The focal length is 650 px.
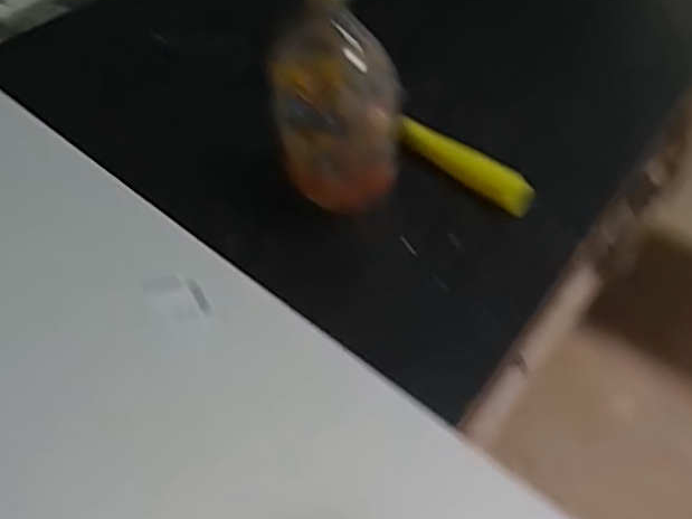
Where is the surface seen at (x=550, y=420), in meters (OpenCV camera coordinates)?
(0.443, 0.347, 1.387)

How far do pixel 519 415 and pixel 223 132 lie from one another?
0.930 metres

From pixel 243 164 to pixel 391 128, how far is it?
0.341 m

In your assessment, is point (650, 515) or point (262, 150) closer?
point (262, 150)

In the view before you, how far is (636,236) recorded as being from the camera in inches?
44.18

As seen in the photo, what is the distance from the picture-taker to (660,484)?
1401mm

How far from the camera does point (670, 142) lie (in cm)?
143.9

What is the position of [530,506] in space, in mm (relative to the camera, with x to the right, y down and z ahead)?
(116, 155, 400)

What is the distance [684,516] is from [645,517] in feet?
0.299

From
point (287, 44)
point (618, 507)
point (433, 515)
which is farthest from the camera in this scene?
point (618, 507)

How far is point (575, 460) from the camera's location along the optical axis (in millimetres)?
1393

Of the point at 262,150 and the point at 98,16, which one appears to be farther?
the point at 262,150

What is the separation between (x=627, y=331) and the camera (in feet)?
4.677

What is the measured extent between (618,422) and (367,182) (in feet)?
3.637

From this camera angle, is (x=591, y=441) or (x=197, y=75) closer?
(x=197, y=75)

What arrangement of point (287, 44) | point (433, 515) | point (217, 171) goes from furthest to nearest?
point (217, 171)
point (287, 44)
point (433, 515)

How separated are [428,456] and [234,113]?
474mm

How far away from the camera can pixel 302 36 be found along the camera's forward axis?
569mm

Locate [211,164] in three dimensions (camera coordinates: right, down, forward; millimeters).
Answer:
(-168, -118, 833)

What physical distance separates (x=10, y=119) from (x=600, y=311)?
117.7 cm

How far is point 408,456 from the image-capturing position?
43.7 cm

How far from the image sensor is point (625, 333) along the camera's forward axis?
4.679ft

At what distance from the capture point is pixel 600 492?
1384mm
